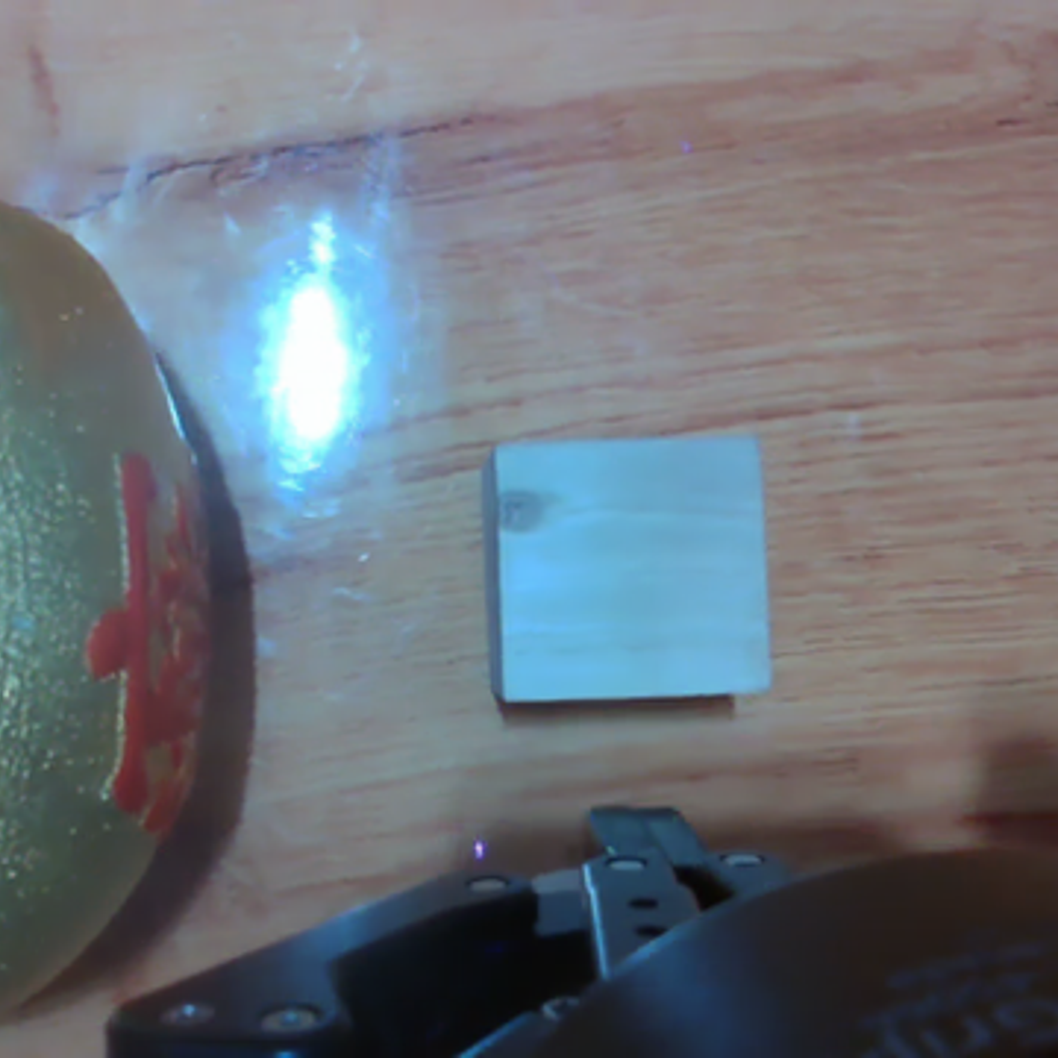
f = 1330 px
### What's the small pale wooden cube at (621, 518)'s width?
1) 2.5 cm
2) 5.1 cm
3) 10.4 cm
2)

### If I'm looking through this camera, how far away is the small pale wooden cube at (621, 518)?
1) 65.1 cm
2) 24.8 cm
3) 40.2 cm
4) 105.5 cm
2)

